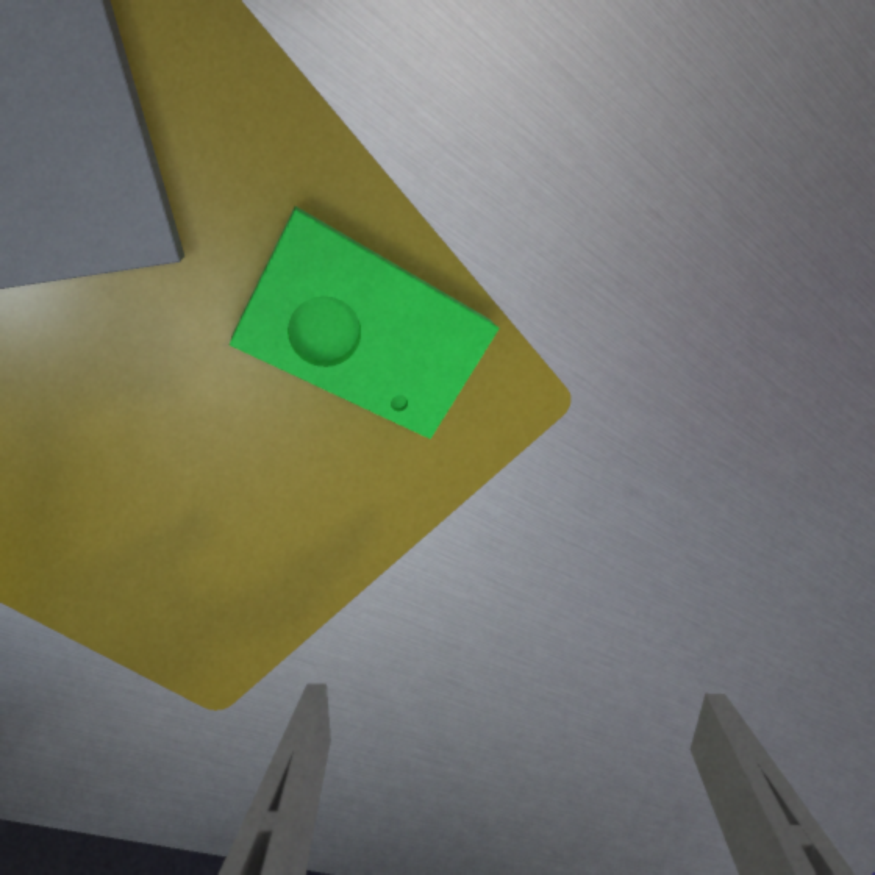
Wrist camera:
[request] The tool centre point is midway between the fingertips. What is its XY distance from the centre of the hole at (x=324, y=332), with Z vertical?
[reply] 41 millimeters.
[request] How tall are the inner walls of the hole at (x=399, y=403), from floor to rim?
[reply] 4 millimeters.
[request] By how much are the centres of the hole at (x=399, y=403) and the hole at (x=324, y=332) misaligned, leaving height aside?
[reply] 44 millimeters.
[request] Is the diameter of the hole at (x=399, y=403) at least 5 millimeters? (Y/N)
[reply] Y.
